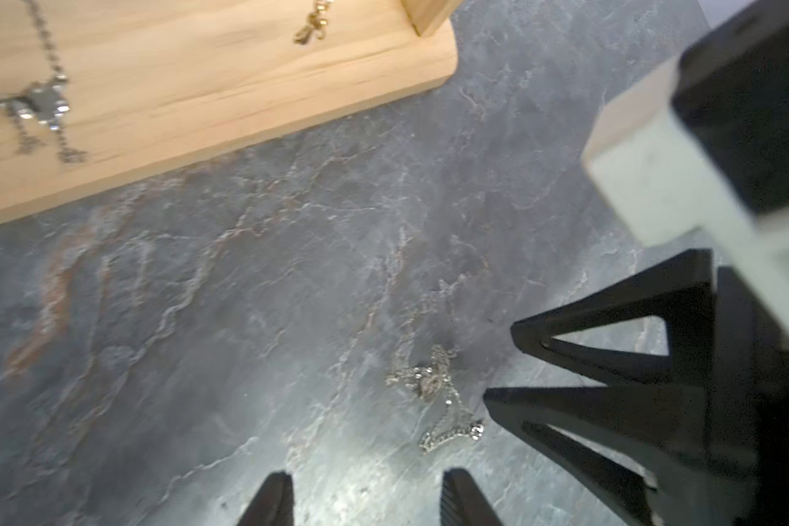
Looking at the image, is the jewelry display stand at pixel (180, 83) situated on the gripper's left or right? left
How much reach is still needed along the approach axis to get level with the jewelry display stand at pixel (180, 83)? 113mm
